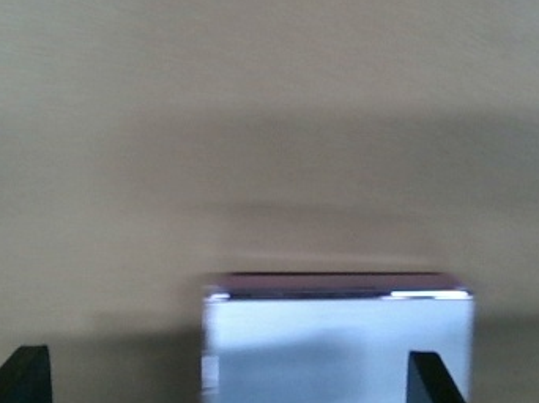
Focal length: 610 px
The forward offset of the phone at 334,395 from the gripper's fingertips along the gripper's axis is 9mm.
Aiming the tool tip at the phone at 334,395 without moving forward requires 28mm right and 14mm down.
